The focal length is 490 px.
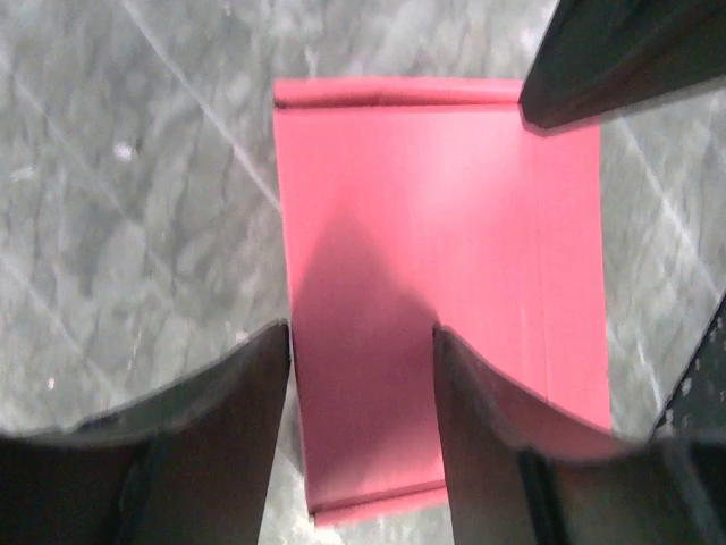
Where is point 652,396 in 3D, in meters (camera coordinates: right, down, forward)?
(0.120, 0.051, 0.196)

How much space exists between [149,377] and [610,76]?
0.150m

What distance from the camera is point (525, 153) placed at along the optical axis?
15.2 cm

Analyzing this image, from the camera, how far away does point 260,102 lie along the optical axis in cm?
16.1

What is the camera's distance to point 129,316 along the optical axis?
15.6 cm

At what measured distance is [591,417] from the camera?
0.160 metres

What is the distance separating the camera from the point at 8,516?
1.65 inches

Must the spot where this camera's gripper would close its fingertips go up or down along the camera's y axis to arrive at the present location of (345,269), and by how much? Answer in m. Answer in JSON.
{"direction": "up", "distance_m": 0.019}

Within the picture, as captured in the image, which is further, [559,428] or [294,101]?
[294,101]

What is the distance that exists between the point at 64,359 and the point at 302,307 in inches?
3.04

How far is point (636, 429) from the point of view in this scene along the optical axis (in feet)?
0.641

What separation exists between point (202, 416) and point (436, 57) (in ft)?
0.476

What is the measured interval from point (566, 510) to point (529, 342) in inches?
4.34

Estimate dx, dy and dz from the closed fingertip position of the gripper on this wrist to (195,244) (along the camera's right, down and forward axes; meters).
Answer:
(-0.053, -0.027, 0.010)

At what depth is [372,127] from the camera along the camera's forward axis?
0.143 meters

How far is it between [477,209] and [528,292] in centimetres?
3.1

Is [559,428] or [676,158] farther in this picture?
[676,158]

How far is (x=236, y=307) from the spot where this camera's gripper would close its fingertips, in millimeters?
43

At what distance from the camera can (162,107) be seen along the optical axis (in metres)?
0.156

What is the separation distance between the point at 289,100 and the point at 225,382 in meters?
0.082

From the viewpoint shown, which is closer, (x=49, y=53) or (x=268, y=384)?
(x=268, y=384)

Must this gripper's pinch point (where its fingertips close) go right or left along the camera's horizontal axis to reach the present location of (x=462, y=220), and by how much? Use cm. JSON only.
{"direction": "right", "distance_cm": 3.1}

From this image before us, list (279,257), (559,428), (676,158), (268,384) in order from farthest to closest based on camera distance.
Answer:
(676,158) → (279,257) → (268,384) → (559,428)

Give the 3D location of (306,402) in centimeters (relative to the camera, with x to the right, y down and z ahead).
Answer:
(-1.6, 3.8, 14.4)

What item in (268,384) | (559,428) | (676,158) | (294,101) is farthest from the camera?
(676,158)

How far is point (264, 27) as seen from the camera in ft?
0.526

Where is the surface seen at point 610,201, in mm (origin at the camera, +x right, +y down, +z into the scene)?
(97, -28, 188)
